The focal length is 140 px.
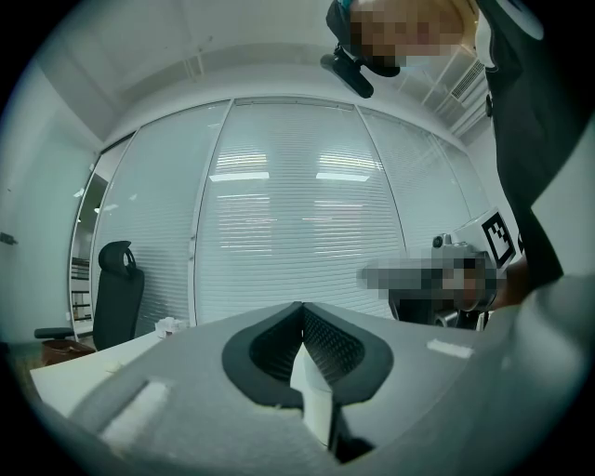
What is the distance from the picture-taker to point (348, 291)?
0.611 meters

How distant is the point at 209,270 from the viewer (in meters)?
0.574

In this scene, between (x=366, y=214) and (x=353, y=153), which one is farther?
(x=353, y=153)

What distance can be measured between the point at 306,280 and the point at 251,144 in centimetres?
85.3

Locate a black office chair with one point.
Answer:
(116,289)

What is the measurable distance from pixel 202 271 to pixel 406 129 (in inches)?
81.81

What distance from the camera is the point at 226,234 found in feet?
2.031

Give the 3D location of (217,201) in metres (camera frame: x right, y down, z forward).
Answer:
(-0.427, -0.181, 0.650)

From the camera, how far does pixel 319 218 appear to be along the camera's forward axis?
0.684 metres

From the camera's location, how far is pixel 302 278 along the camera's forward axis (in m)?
0.610

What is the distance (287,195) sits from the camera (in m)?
0.697

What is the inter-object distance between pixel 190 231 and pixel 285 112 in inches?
41.86

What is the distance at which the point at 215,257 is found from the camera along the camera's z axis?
59.0cm

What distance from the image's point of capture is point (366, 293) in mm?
615

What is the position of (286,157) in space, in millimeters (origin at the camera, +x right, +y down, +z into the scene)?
(-77, -462, 755)

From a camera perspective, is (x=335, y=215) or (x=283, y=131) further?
(x=283, y=131)

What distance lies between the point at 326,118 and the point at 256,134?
56.9 centimetres

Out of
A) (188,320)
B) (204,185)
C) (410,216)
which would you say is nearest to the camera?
(188,320)
